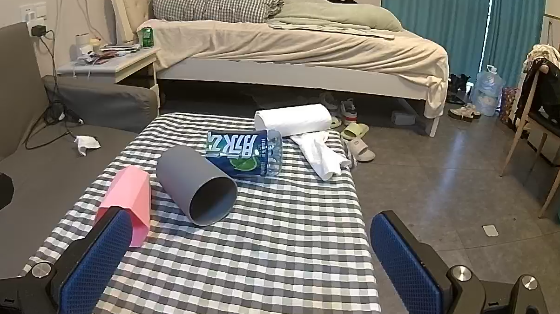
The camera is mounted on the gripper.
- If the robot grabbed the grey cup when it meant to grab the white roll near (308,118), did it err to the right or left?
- left
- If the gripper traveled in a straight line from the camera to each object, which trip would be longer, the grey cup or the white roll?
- the white roll
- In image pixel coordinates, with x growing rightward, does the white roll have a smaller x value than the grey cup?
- no
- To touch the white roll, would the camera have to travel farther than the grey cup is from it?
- yes
